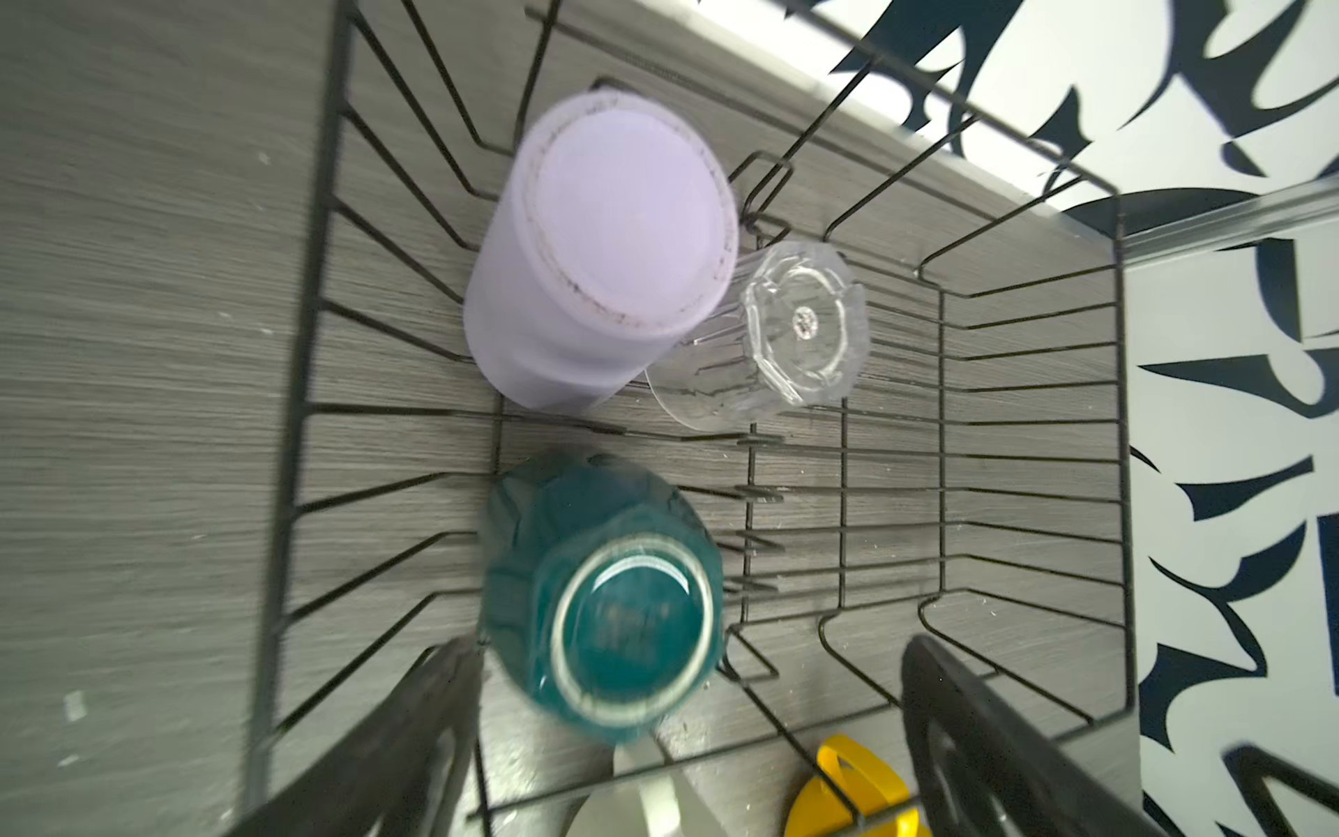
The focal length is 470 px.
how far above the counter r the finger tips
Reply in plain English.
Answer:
The tips are 18cm up.
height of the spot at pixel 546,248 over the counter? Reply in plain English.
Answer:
It's 15cm up.
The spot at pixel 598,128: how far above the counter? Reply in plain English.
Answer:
It's 16cm up.
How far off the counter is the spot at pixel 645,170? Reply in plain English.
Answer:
It's 16cm up.
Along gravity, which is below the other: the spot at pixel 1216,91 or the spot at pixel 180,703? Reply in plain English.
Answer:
It's the spot at pixel 180,703.
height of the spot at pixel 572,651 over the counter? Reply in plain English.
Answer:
It's 14cm up.
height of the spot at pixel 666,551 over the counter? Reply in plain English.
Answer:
It's 14cm up.
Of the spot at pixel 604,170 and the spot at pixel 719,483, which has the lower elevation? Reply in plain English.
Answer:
The spot at pixel 719,483 is lower.
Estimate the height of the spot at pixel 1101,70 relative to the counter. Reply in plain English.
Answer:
It's 9cm up.
